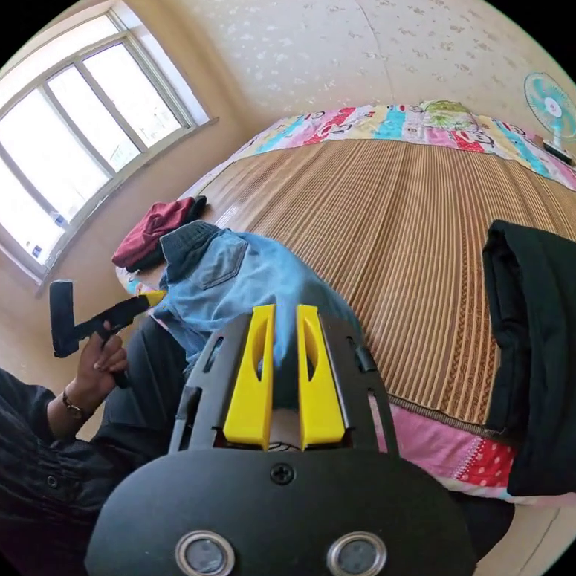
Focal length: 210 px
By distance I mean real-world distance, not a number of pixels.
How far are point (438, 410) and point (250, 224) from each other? That's roughly 59.8 cm.
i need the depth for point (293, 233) The depth is 49.2 cm.
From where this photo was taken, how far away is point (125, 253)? 65.6 cm.
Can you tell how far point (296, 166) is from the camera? 74.2 cm from the camera.
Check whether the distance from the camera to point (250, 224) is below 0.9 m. Yes.
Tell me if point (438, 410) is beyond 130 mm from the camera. Yes.
